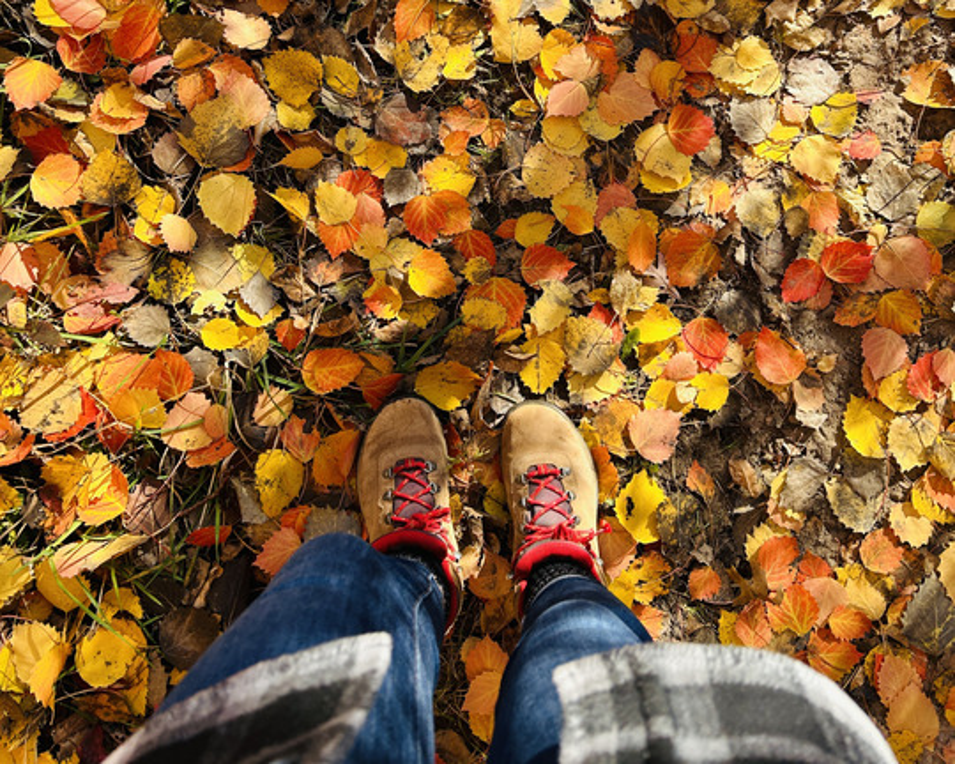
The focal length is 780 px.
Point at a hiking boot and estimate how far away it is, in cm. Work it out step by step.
Pixel: (409, 488)
Edge pixels: (389, 404), (448, 626)
Size in the image = √((448 - 389)² + (626 - 404)²) = 230 px
Real size ≈ 25.5 cm
Distance from the camera = focal length × real size / size in the image = 780 × 25.5 / 230 = 86.5 cm
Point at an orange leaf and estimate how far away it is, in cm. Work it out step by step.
Pixel: (329, 368)
Edge pixels: (303, 375), (361, 361)
Size in the image = √((361 - 303)² + (375 - 361)²) = 60 px
Real size ≈ 6.7 cm
Distance from the camera = focal length × real size / size in the image = 780 × 6.7 / 60 = 87.1 cm
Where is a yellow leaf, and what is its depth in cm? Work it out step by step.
Pixel: (39, 658)
Edge pixels: (34, 621), (46, 706)
Size in the image = √((46 - 34)² + (706 - 621)²) = 86 px
Real size ≈ 8.8 cm
Distance from the camera = focal length × real size / size in the image = 780 × 8.8 / 86 = 79.8 cm
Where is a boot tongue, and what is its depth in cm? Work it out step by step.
Pixel: (547, 497)
Edge pixels: (538, 466), (554, 524)
Size in the image = √((554 - 538)² + (524 - 466)²) = 60 px
Real size ≈ 6.7 cm
Distance from the camera = focal length × real size / size in the image = 780 × 6.7 / 60 = 87.1 cm
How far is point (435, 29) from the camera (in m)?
0.886
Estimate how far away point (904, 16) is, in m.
0.921
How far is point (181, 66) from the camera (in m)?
0.856
